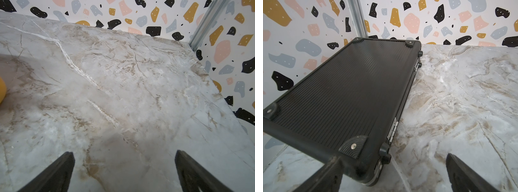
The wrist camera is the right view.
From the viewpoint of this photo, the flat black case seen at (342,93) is 18 centimetres away.
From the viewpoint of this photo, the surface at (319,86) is 20 centimetres away.
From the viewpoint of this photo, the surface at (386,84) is 19 centimetres away.
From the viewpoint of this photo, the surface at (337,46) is 36 centimetres away.
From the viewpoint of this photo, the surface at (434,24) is 37 centimetres away.
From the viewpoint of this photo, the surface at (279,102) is 19 centimetres away.
